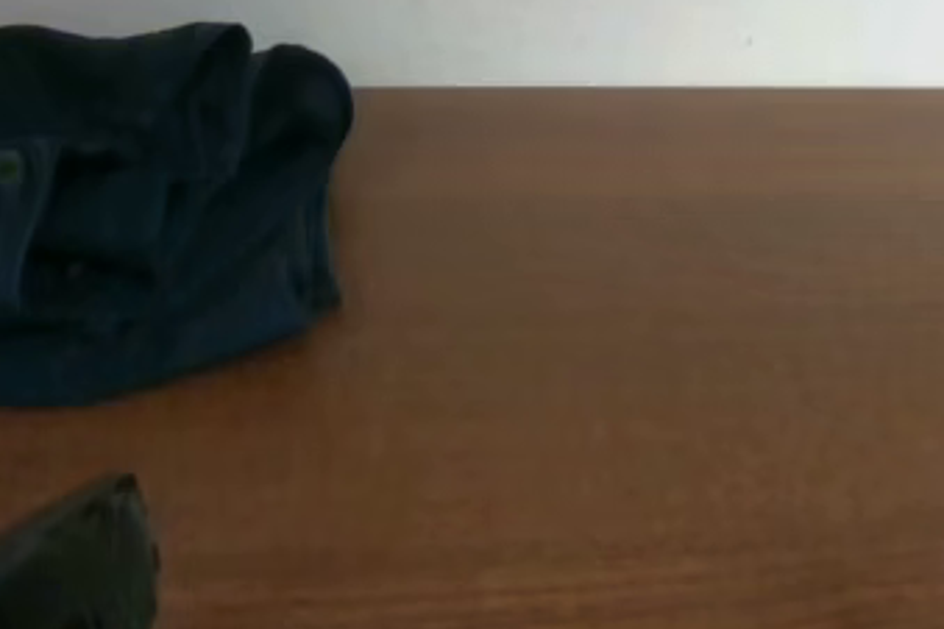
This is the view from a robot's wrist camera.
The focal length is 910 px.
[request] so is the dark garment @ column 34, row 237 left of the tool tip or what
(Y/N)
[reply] Y
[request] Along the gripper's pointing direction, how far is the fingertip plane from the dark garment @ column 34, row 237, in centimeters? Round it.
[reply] 24 cm
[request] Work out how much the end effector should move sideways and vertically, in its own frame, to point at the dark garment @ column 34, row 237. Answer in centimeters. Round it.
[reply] 22 cm to the left, then 10 cm down
